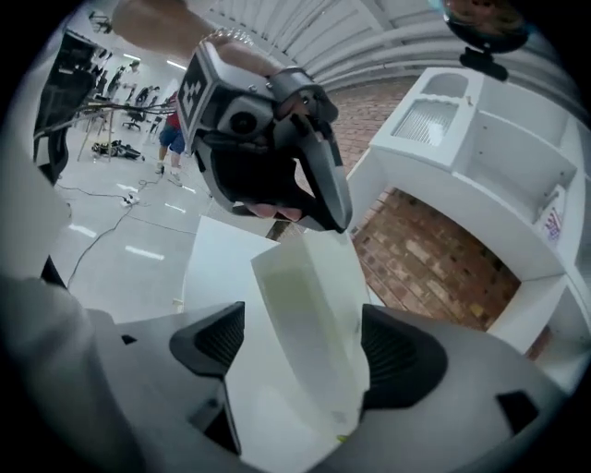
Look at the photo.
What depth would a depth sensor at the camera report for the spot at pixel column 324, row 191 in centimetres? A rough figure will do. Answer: 12 centimeters
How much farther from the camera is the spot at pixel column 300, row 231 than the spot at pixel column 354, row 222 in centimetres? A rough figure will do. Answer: 41 centimeters
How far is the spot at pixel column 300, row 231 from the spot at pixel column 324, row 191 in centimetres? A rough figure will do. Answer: 93 centimeters
